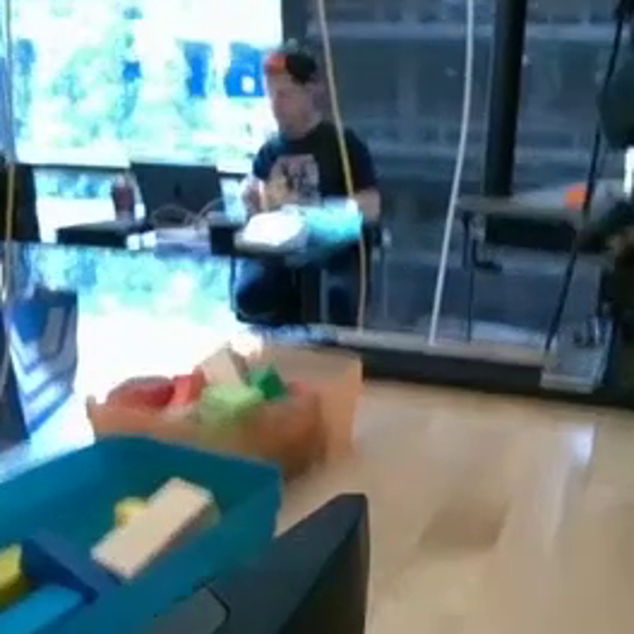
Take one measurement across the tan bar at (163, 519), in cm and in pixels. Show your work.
Physical size ~ 5.8 cm
Opposite edges: (103, 565), (203, 490)
Size in the image = sqrt((203 - 103)**2 + (565 - 490)**2) = 125 px
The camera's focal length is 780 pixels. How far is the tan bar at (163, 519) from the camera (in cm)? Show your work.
Distance = focal length * physical size / size in the image = 780 * 5.8 / 125 = 36.2 cm
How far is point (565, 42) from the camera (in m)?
3.25
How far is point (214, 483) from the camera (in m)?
0.46
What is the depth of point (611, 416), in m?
0.71
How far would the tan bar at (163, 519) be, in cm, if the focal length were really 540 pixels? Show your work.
Distance = focal length * physical size / size in the image = 540 * 5.8 / 125 = 25.1 cm
